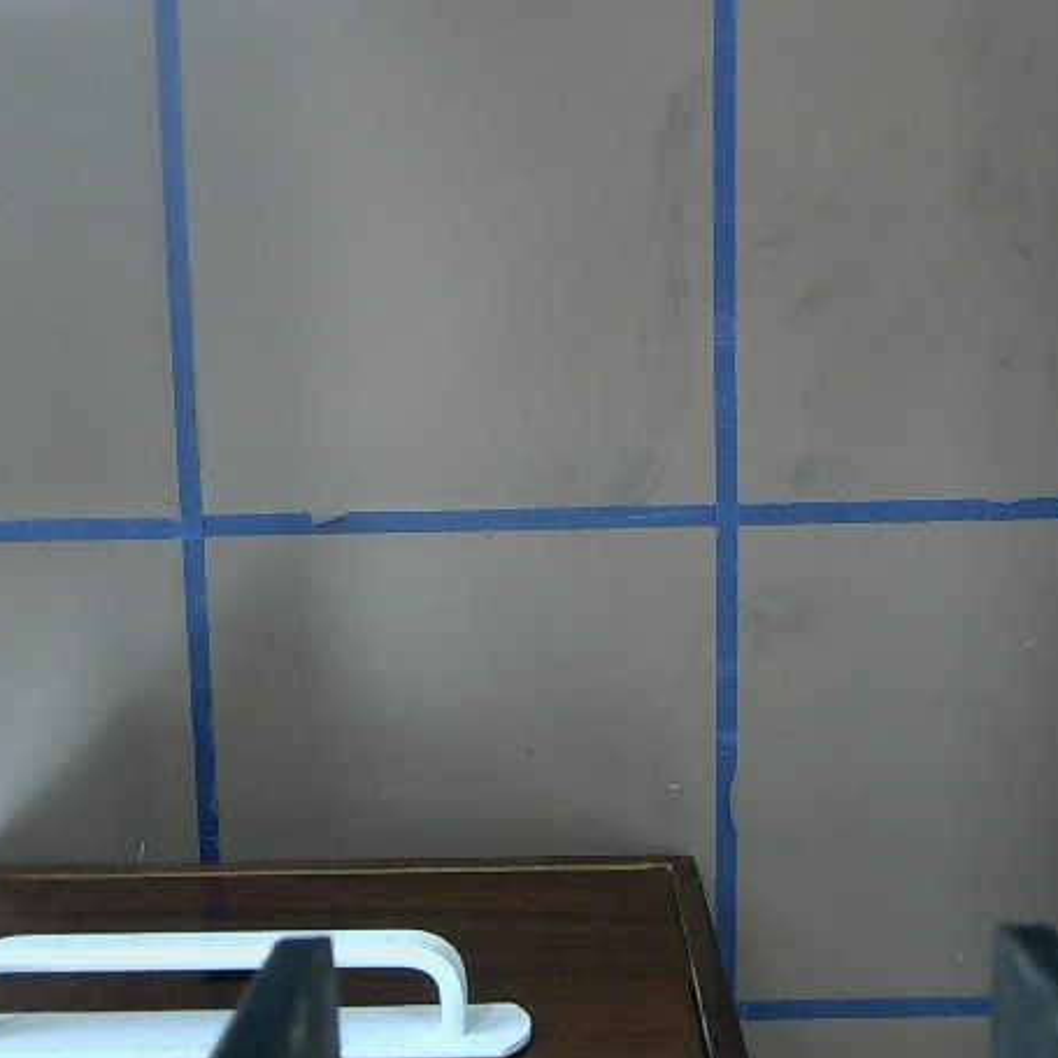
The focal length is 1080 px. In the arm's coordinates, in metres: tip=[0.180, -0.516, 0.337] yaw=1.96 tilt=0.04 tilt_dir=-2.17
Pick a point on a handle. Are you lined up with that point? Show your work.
Handle: pixel (208, 952)
Going straight down, the gripper lands at: (620, 638)
Error right in the image: about -0.136 m
Error up in the image: about -0.075 m
Image right, in the arm's axes = (cos(yaw), sin(yaw)) = (cos(1.96), sin(1.96)) = (-0.379, 0.925)
Image up, in the arm's axes = (-sin(yaw), cos(yaw)) = (-0.925, -0.379)
Move = error right * image right + error up * image up = -0.136 * (-0.379, 0.925) + (-0.075) * (-0.925, -0.379) = (0.121, -0.097) m
New position = tip + move = (0.180, -0.516) + (0.121, -0.097) = (0.301, -0.613) m
Length of the move = sqrt(0.121^2 + (-0.097)^2) = 0.155 m
Lined up (within 0.02 m)? 0.155 >= 0.02, so no
